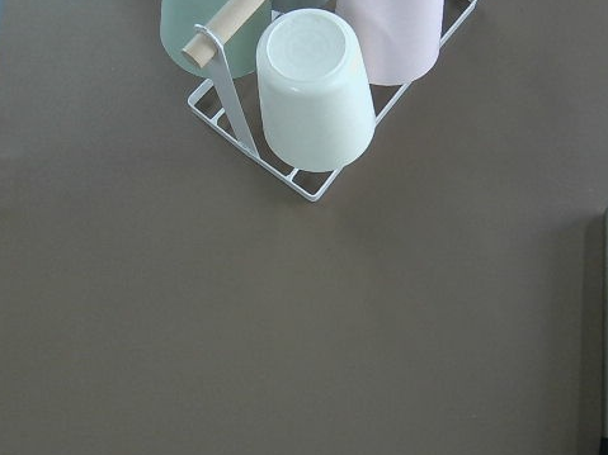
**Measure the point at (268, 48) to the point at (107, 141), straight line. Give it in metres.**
0.220 m.

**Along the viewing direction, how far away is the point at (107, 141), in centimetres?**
48.6 cm.

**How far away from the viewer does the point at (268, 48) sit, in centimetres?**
31.8 cm.

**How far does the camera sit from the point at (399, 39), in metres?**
0.358 m.

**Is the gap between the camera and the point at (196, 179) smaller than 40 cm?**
No.

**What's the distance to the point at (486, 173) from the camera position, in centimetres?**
46.6 cm.

